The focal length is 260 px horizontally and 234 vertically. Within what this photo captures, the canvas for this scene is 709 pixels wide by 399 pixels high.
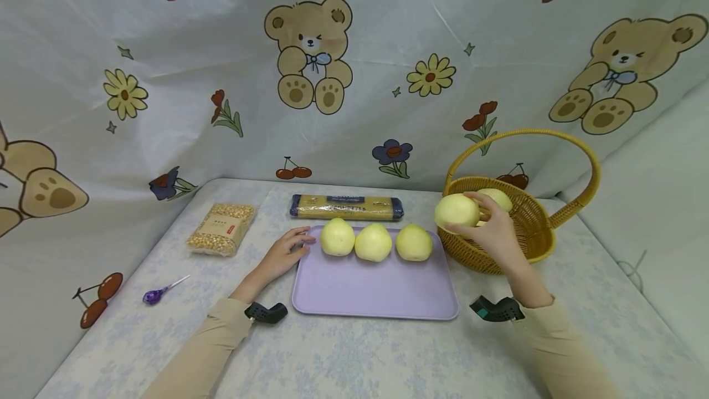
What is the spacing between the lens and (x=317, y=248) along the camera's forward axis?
0.560 meters

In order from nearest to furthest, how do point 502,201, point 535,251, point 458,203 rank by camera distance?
1. point 458,203
2. point 535,251
3. point 502,201

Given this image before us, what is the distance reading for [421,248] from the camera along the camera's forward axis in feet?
1.679

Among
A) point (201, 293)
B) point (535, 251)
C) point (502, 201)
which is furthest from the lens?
point (502, 201)

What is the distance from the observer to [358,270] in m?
0.528

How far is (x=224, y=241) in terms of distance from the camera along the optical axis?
1.725 feet

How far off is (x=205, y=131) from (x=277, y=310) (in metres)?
0.444

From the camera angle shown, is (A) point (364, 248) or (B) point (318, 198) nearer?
(A) point (364, 248)

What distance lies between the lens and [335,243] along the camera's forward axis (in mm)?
510

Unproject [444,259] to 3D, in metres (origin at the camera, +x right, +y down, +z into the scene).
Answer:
(0.196, 0.139, 0.544)

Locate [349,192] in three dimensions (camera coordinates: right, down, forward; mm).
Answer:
(-5, -21, 703)

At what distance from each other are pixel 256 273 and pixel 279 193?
0.280 meters

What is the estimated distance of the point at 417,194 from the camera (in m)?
0.712

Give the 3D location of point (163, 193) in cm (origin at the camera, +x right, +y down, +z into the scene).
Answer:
(-39.4, -1.3, 54.7)

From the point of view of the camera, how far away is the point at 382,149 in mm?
642

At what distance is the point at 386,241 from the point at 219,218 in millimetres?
360

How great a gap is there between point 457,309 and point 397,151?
1.304ft

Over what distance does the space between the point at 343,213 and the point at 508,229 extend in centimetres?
34.4

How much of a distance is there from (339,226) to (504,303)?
304 millimetres

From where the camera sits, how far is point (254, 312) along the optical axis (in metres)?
0.424

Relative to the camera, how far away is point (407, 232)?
53.5 centimetres

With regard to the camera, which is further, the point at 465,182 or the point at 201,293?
the point at 465,182

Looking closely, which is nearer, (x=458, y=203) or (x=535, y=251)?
(x=458, y=203)
